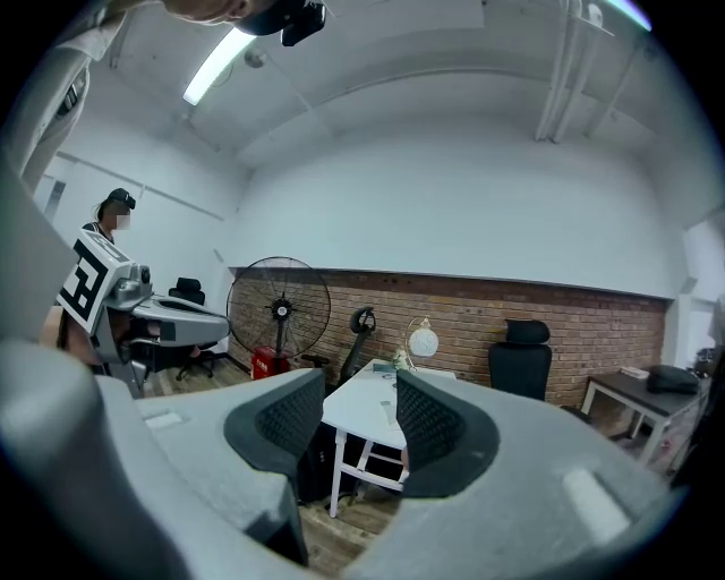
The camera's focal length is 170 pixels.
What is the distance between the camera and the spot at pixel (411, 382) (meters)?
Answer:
About 0.08 meters from the camera.
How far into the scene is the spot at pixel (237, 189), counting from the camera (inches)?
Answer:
The spot at pixel (237, 189) sits about 86 inches away.
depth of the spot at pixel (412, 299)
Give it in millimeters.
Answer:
Close to 1270 millimeters.
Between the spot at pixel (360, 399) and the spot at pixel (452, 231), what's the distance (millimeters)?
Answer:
About 1158 millimeters, straight-line.
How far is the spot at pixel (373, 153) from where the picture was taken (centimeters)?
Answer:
The depth is 141 centimeters.
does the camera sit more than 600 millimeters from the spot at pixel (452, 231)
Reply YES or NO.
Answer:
YES
